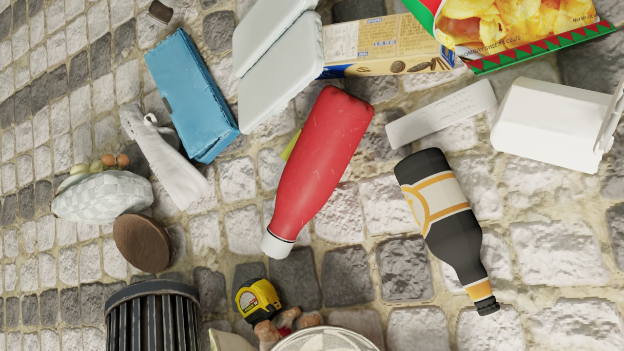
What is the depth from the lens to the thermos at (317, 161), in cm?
58.3
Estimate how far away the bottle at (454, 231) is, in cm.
48.6
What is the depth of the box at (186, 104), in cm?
73.8
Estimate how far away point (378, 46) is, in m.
0.530
